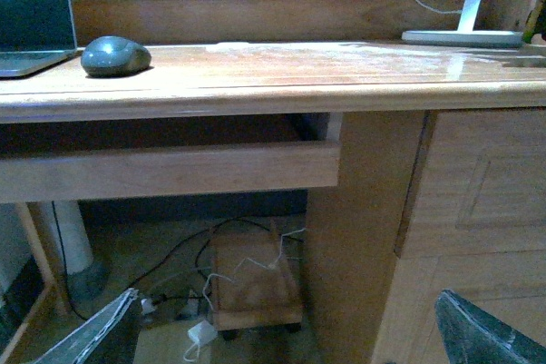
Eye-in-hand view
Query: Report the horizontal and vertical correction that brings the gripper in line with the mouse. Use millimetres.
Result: 161 mm left and 32 mm up
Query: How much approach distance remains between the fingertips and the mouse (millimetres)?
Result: 337 mm
